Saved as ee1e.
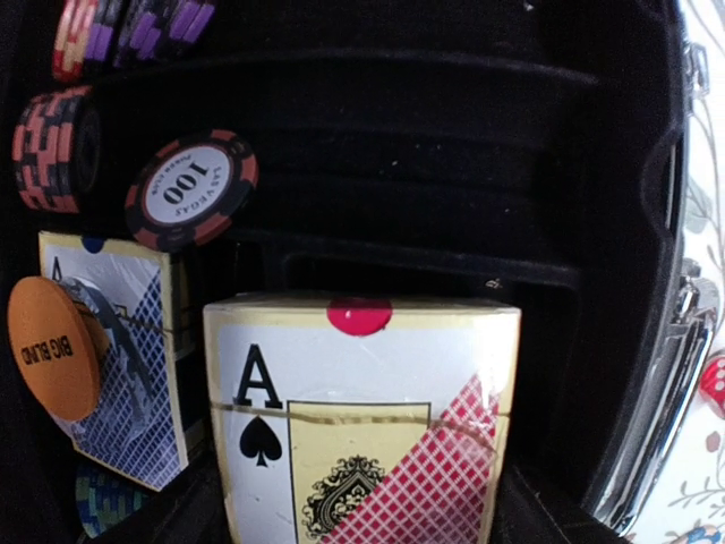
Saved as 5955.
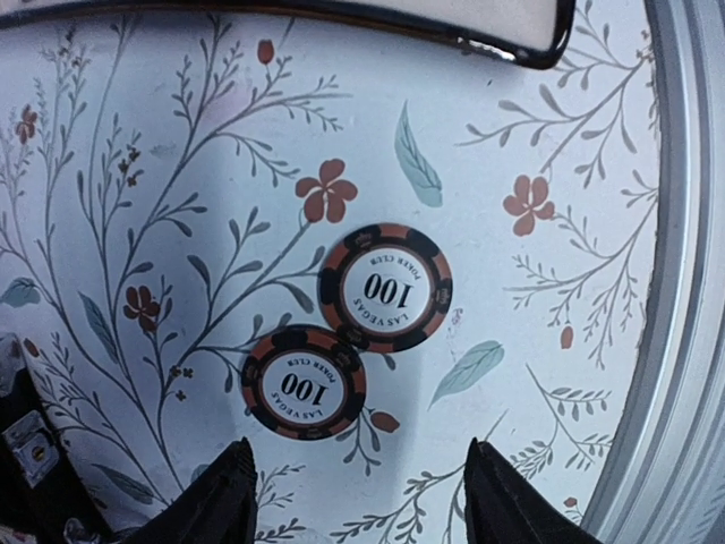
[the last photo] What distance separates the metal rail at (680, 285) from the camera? Roughly 11.7 cm
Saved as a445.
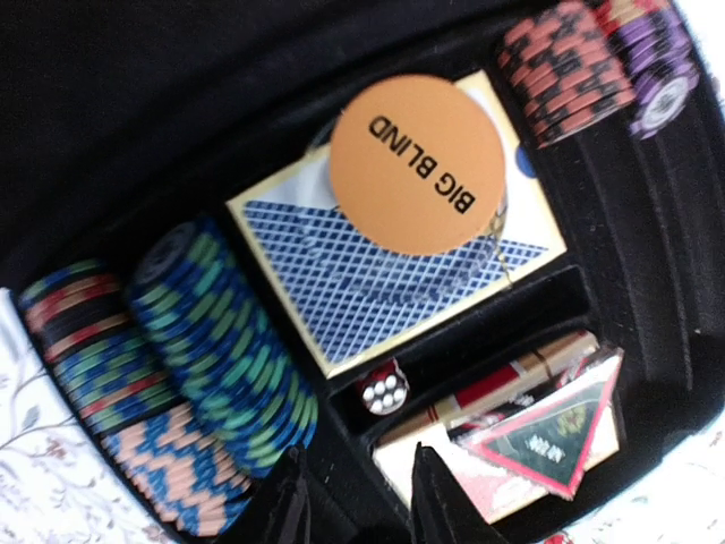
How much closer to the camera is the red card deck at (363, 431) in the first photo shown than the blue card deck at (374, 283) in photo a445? 4.1 cm
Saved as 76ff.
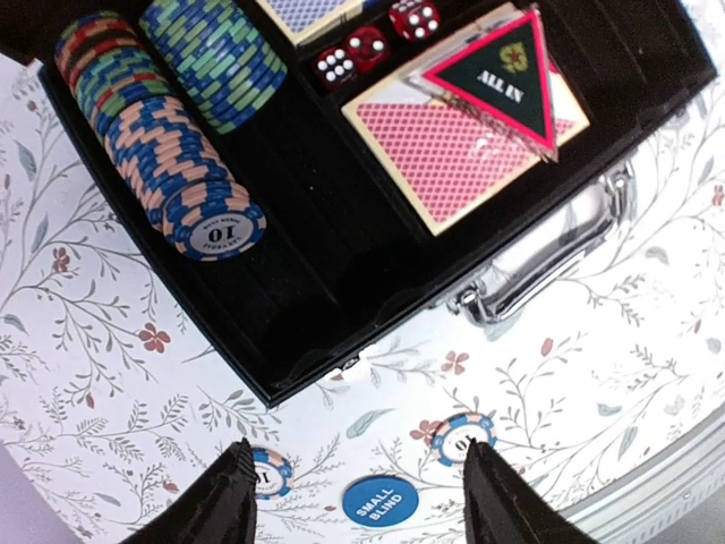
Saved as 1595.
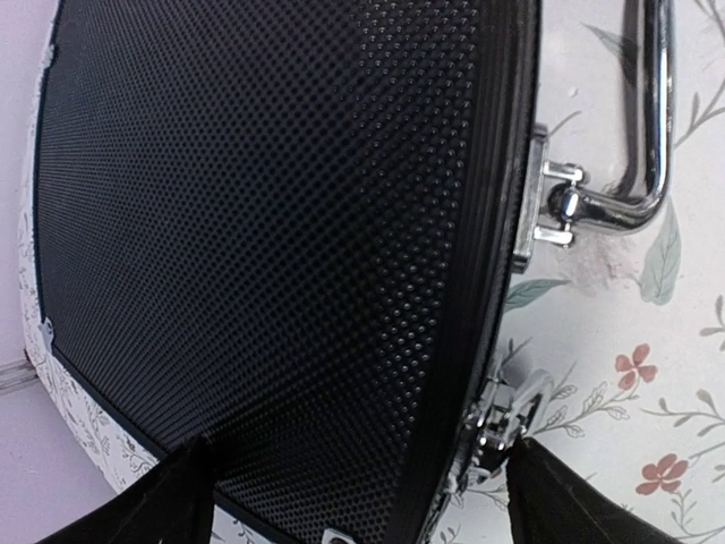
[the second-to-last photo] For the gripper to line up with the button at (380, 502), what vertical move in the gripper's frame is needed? 14.1 cm down
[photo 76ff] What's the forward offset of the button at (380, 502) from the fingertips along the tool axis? Roughly 6.7 cm
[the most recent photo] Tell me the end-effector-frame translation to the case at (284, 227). 1.4 cm to the left, 6.3 cm up and 0.4 cm forward
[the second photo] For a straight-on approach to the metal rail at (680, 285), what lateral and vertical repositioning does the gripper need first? 12.8 cm to the right and 3.0 cm up
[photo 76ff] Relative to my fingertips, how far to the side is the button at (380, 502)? 1.3 cm to the right
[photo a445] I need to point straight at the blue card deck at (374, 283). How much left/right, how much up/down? 0.4 cm to the right and 3.4 cm up
